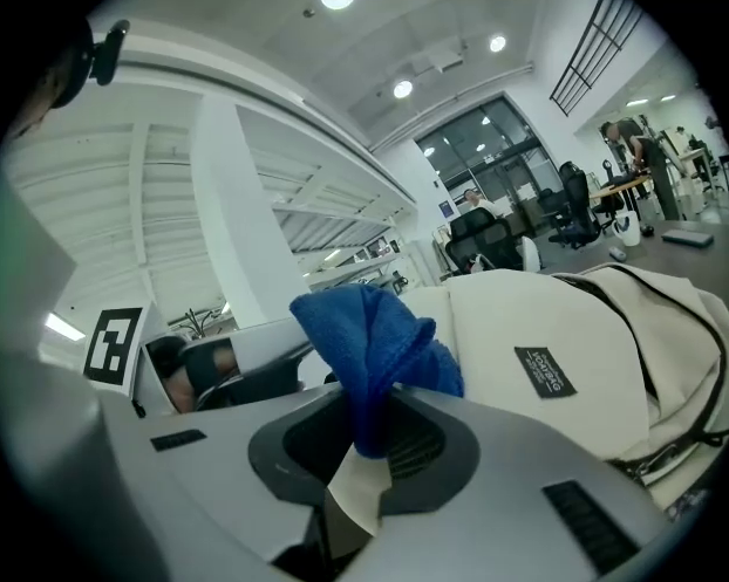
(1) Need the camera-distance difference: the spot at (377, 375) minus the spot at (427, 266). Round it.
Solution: -17 ft
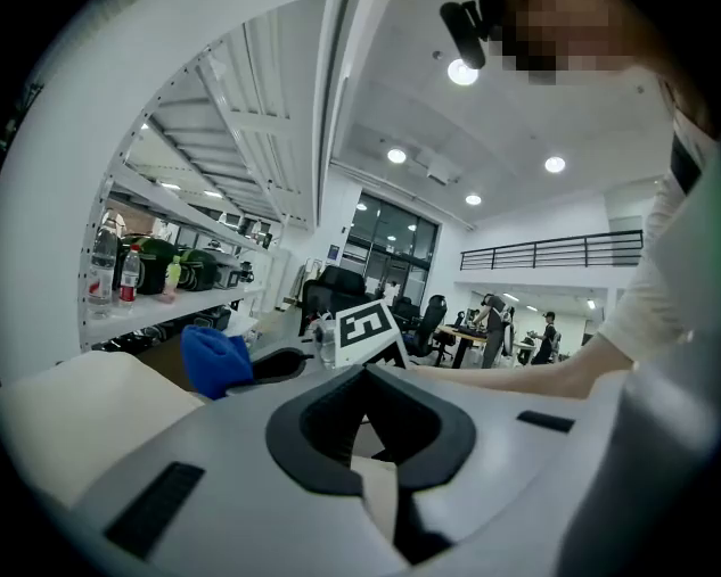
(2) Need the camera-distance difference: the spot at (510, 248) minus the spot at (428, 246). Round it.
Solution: -6 ft
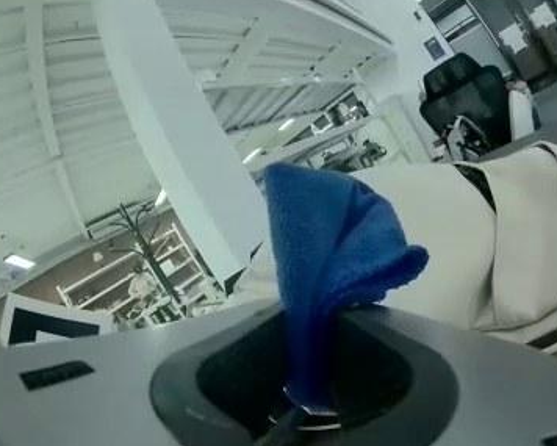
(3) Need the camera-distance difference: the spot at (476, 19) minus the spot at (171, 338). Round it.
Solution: 8 ft
